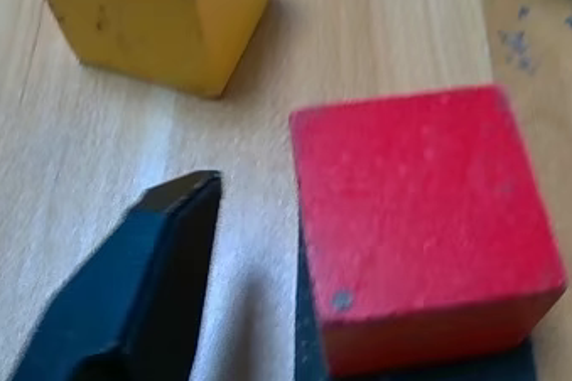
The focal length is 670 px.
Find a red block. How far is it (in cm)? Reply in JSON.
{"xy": [420, 208], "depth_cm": 11.6}
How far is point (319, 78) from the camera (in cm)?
17.6
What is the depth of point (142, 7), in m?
0.149
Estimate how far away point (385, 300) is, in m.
0.107
